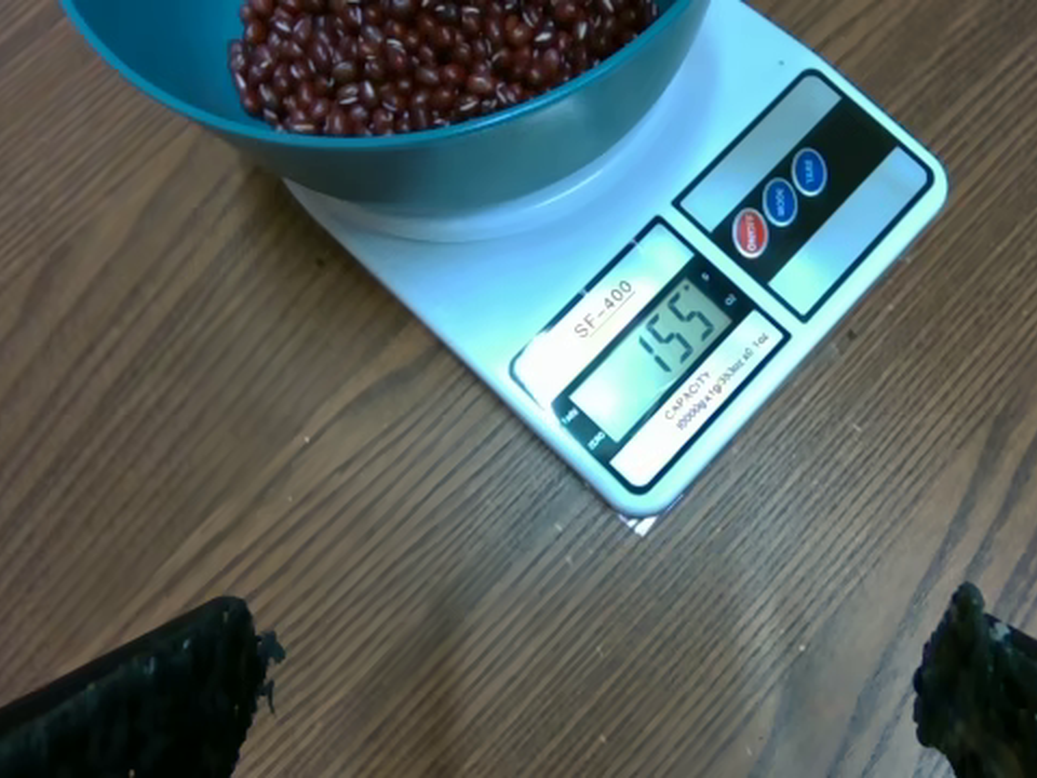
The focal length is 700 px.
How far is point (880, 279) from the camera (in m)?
0.232
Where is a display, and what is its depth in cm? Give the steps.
Location: (657, 349)
Edge pixels: (591, 418), (707, 298)
Span in pixels = sqrt((707 - 591)^2 + (418 - 298)^2) = 167 px
Physical span ≈ 5.1 cm
Depth = focal length * physical span / span in pixels = 700 * 5.1 / 167 = 21.4 cm
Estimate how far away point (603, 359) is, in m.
0.211
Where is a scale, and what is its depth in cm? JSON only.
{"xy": [634, 294], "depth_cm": 21.4}
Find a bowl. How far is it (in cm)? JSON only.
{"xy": [456, 169], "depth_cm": 15.6}
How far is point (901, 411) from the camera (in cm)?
22.1
